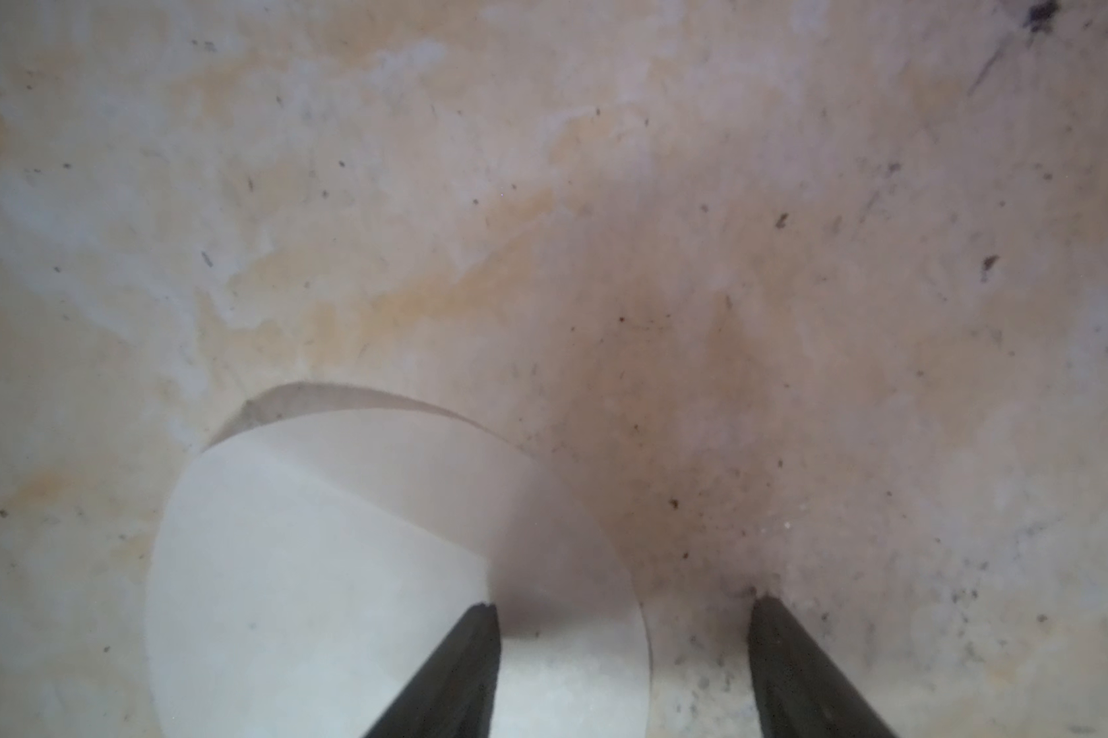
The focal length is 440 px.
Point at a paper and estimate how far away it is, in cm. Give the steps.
Location: (343, 525)
Edges: (148, 599), (635, 599)
Size in pixels = 635 - 148 = 487 px
Actual size: about 11.9 cm
Depth = focal length * actual size / size in pixels = 440 * 11.9 / 487 = 10.8 cm
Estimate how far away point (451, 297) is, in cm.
9.5
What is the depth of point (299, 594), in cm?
10.6
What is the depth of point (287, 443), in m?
0.101
